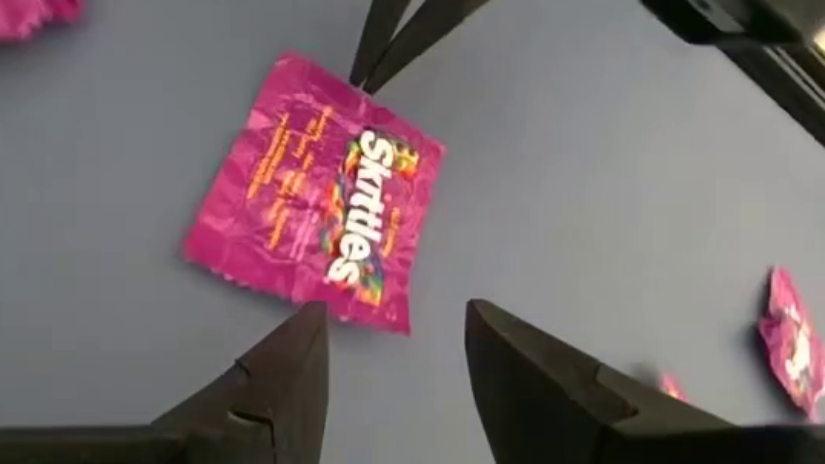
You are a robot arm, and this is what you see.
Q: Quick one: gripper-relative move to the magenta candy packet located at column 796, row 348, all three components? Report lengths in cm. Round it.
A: Right 26 cm, down 11 cm, forward 16 cm
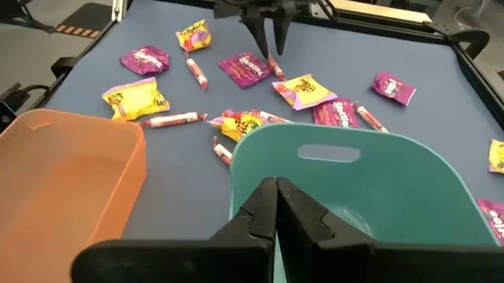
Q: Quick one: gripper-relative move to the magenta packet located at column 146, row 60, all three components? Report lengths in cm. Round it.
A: Left 19 cm, up 4 cm, forward 35 cm
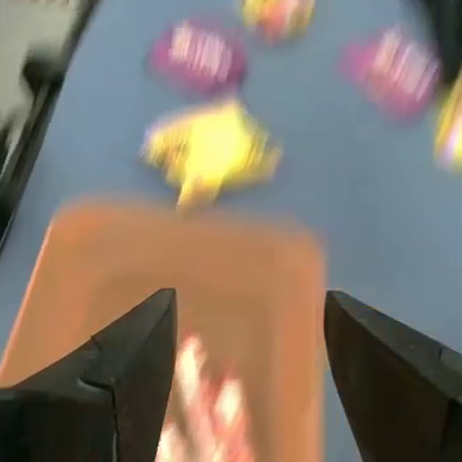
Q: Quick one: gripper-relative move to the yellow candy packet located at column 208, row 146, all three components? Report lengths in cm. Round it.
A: Left 2 cm, up 1 cm, forward 19 cm
